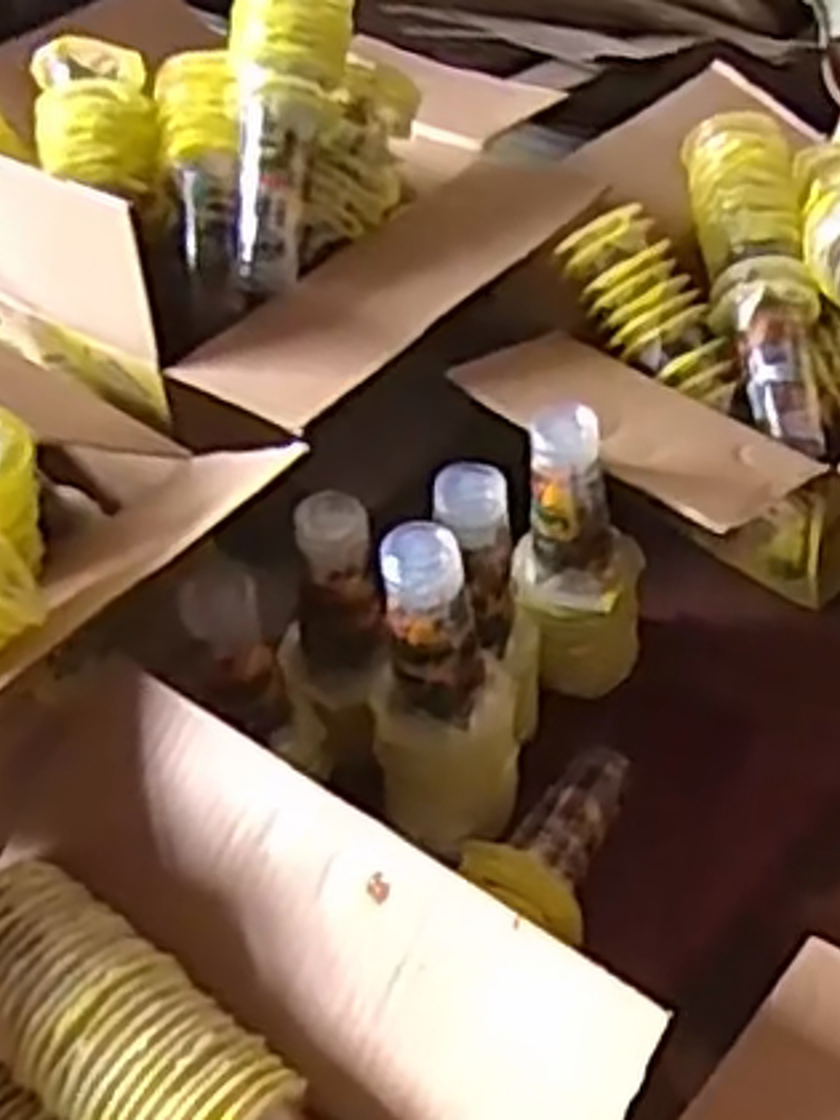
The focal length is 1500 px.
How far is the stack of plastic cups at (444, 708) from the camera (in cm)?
82.7
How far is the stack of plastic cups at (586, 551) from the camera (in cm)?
93.7
